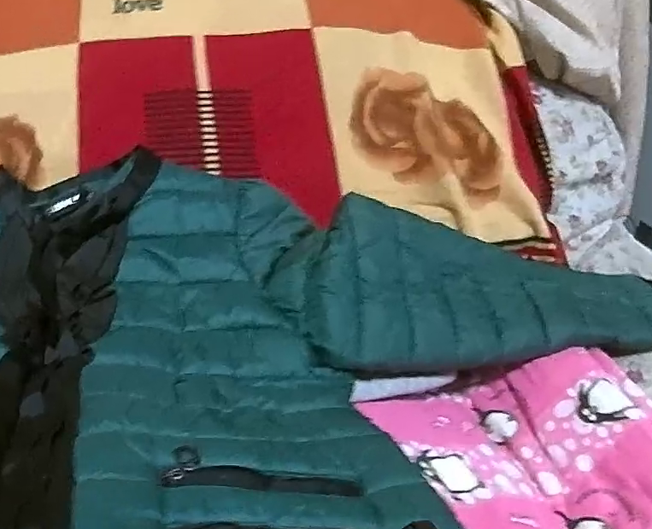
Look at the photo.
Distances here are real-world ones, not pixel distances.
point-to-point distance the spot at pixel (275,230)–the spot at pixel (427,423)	22 centimetres
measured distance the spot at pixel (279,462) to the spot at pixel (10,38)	54 centimetres
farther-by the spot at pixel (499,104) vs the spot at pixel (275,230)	13 centimetres
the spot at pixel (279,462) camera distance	27 centimetres
